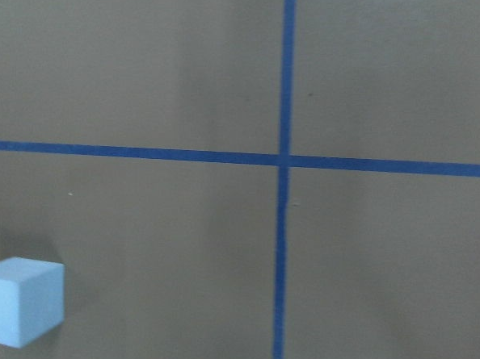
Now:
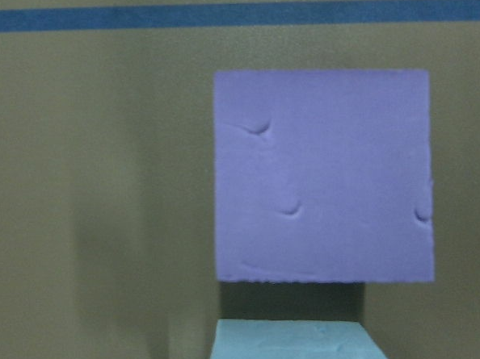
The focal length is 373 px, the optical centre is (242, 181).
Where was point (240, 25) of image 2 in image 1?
[445, 175]
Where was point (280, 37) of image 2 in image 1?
[468, 185]
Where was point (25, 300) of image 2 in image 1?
[305, 301]
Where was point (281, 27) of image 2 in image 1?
[470, 179]
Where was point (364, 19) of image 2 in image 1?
out of view
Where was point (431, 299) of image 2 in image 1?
out of view
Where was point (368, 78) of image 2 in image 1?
out of view
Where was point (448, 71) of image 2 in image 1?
out of view
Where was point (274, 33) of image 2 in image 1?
[465, 182]
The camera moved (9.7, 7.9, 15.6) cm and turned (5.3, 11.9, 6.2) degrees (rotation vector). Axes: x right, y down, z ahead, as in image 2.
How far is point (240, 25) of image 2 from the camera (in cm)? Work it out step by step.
Match in image 1: (445, 175)
Lens distortion: small
With the camera's turn undone = (445, 175) rotated by (-5.3, -11.9, -6.2) degrees = (354, 193)
Shift in y = 193 - 25 = 168 px
Pixels from centre = 193 - 181 = 12 px
Depth = (focal length · move down - pixels from centre · move ahead) / shift = (373 · 7.9 - 12 · 15.6) / 168 = (2946.7 - 187.2) / 168 = 2759.5 / 168 = 16.4 cm
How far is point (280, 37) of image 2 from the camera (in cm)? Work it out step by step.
Match in image 1: (468, 185)
Lens distortion: small
With the camera's turn undone = (468, 185) rotated by (-5.3, -11.9, -6.2) degrees = (374, 199)
Shift in y = 199 - 37 = 162 px
Pixels from centre = 199 - 181 = 18 px
Depth = (focal length · move down - pixels from centre · move ahead) / shift = (373 · 7.9 - 18 · 15.6) / 162 = (2946.7 - 280.8) / 162 = 2665.9 / 162 = 16.5 cm
